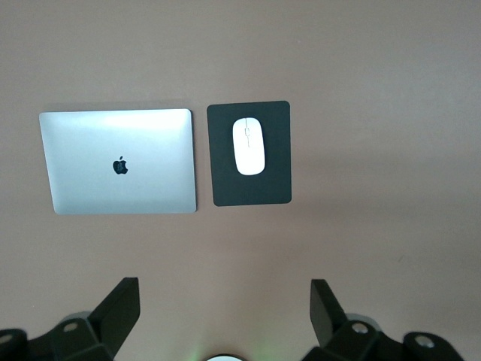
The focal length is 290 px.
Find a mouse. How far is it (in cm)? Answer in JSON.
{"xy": [249, 147], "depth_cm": 56.3}
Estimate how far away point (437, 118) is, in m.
0.579
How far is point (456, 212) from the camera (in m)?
0.619
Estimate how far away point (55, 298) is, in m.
0.660
